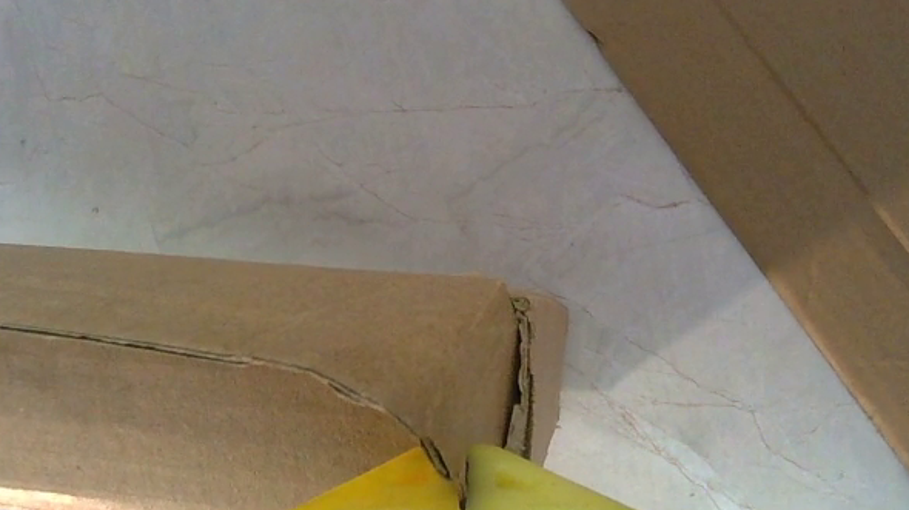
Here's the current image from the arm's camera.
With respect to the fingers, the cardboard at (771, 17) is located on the right.
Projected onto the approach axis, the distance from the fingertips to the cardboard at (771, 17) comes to 19.5 cm.
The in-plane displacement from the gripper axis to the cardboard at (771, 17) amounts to 12.8 cm to the right and 5.0 cm up.
